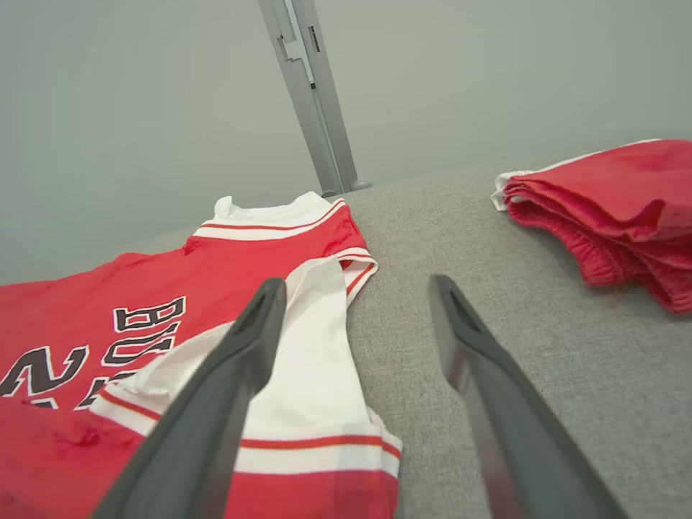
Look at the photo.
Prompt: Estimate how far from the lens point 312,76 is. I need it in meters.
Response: 0.574

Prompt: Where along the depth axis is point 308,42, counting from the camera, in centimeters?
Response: 54.4

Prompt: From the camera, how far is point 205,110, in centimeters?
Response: 60.1

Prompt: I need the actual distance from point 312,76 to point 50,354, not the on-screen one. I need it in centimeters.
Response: 51.3

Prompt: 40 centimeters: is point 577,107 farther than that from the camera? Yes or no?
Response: Yes.

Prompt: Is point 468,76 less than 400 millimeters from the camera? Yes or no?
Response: No.

